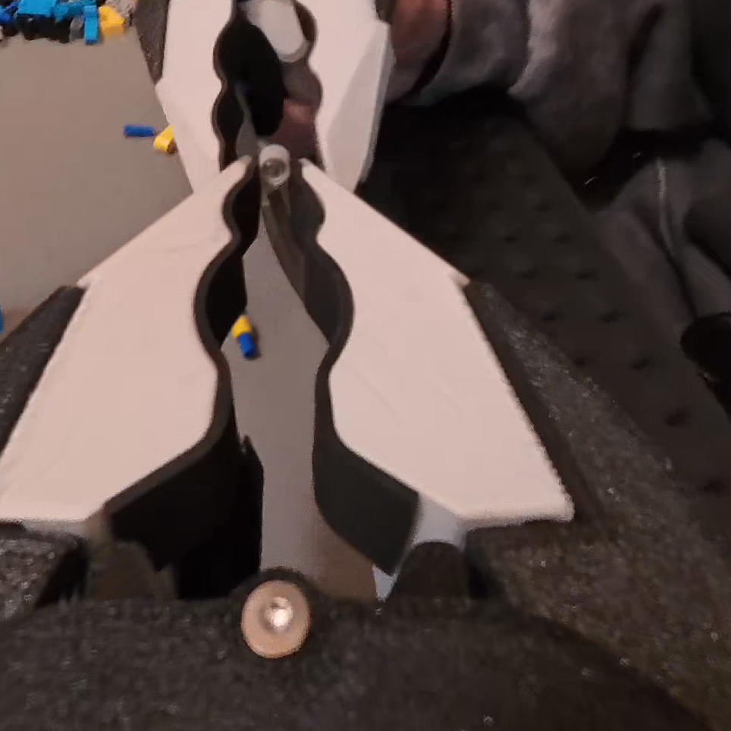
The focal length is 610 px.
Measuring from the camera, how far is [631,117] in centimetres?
36.7

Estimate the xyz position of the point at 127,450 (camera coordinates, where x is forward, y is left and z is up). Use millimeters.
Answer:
(71, 27, -9)

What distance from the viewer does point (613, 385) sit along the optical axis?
0.225m

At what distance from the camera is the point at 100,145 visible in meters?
0.288

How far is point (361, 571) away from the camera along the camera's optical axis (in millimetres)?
194

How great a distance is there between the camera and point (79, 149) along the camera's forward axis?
0.933 feet

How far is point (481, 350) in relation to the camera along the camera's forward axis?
8.8 cm

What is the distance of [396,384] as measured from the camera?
0.082 m

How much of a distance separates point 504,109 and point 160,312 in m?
0.302

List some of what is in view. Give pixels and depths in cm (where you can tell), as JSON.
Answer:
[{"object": "table", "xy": [45, 125], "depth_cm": 29.1}, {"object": "tiny yellow-and-blue pin", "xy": [244, 334]}]

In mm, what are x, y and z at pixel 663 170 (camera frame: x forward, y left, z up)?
(375, -177, 119)

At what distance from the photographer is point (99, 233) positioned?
252mm
